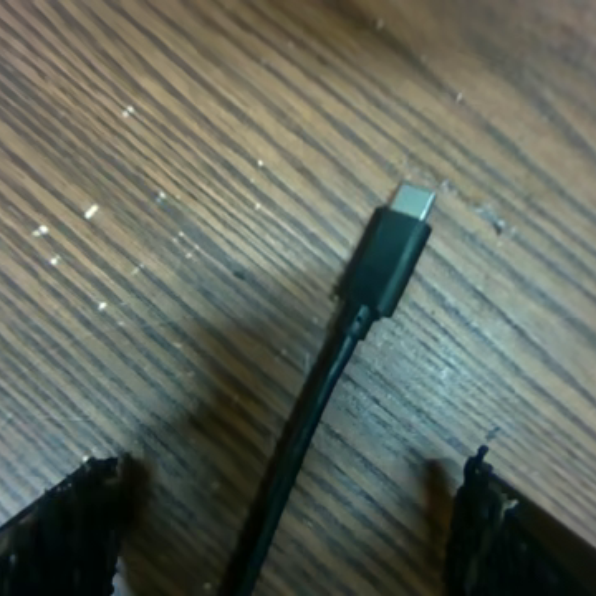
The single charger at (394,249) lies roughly 5 cm from the fingertips.
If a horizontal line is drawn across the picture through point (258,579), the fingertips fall above it.
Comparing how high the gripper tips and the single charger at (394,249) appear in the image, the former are lower.
